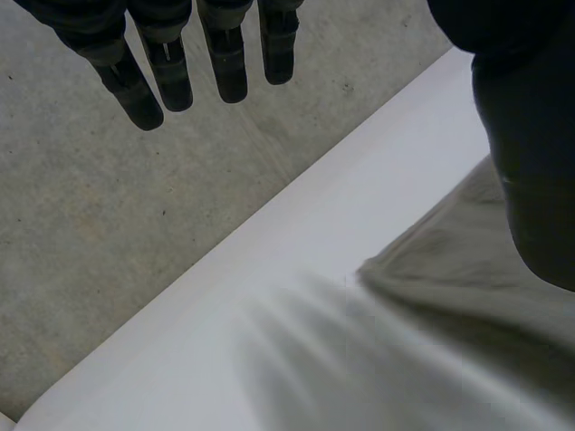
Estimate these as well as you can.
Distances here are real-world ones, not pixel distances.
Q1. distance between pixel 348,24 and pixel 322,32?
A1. They're about 2.4 inches apart.

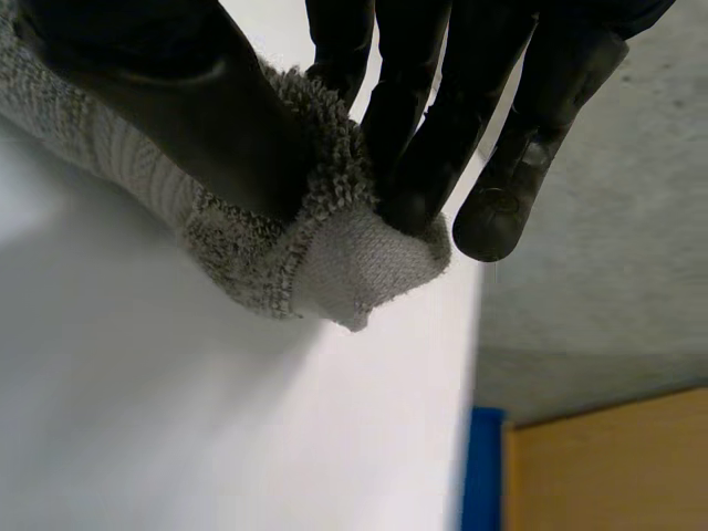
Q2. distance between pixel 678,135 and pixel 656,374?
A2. They're about 18.0 inches apart.

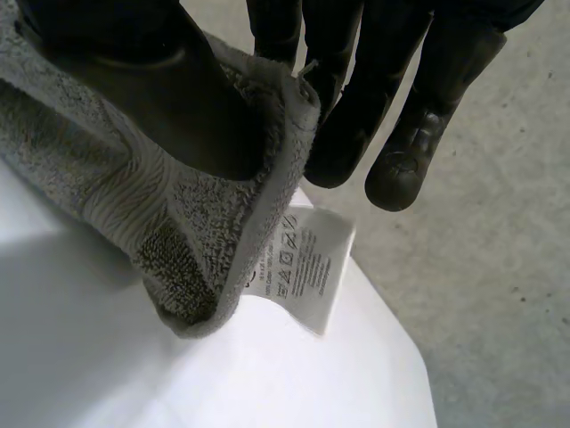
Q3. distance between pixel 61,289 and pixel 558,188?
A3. They're about 27.9 inches apart.

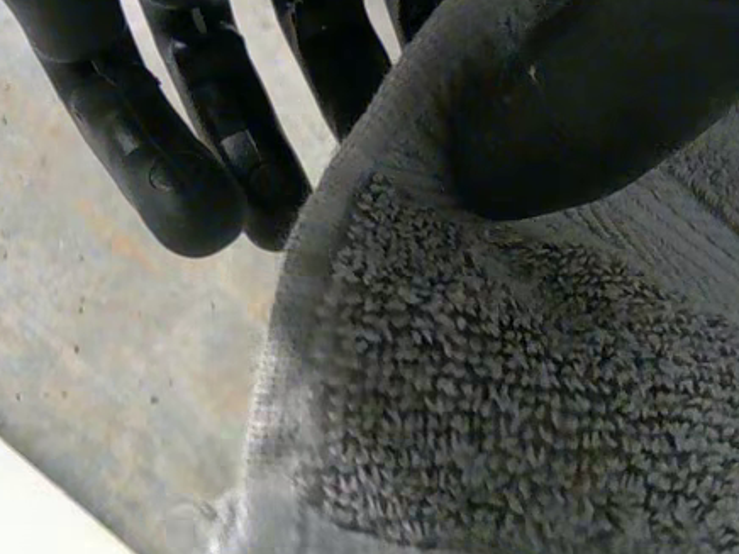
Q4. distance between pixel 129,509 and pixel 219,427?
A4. They're about 6.1 inches apart.

